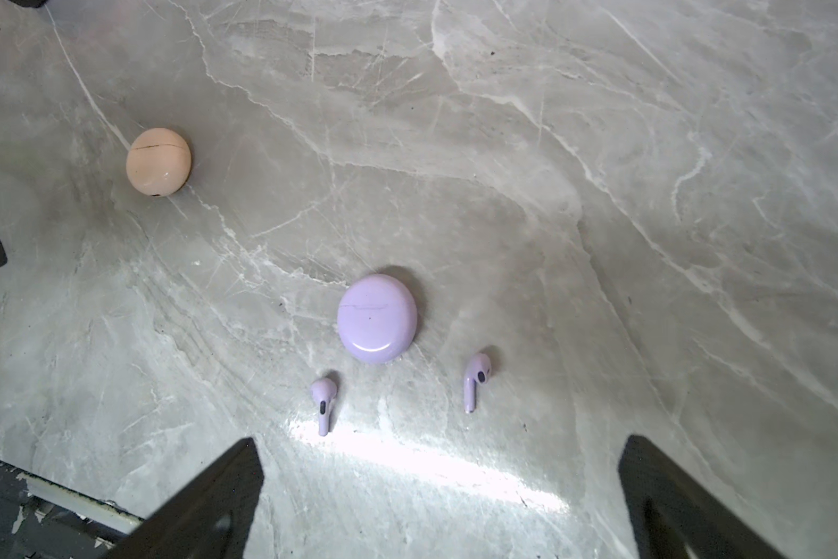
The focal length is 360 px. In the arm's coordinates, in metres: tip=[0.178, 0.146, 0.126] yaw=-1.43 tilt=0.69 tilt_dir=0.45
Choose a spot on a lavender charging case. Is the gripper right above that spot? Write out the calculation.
Lavender charging case: pixel (378, 317)
Going straight down, the gripper lands at: (487, 389)
Gap right in the image: about -0.059 m
Gap up in the image: about 0.039 m
Image right, in the arm's axes = (cos(yaw), sin(yaw)) = (cos(-1.43), sin(-1.43)) = (0.140, -0.990)
Image up, in the arm's axes = (-sin(yaw), cos(yaw)) = (0.990, 0.140)
Move = gap right * image right + gap up * image up = -0.059 * (0.140, -0.990) + 0.039 * (0.990, 0.140) = (0.030, 0.064) m
New position = tip + move = (0.178, 0.146) + (0.030, 0.064) = (0.208, 0.210) m
Distance to move = sqrt(0.030^2 + 0.064^2) = 0.071 m
Lined up (within 0.02 m)? 0.071 >= 0.02, so no
